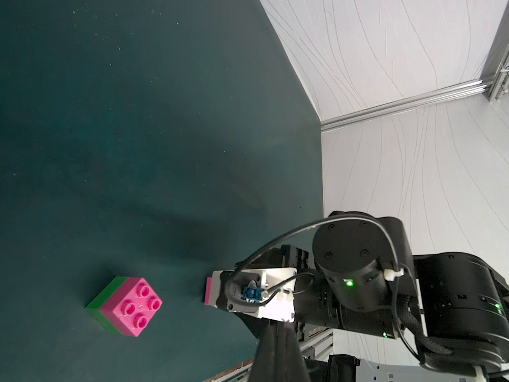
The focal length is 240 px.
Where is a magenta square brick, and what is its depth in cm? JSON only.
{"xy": [133, 307], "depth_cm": 19.1}
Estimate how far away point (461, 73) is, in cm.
75.3
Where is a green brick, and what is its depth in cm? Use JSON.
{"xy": [100, 298], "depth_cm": 20.0}
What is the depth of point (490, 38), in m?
0.65
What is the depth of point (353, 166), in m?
0.91
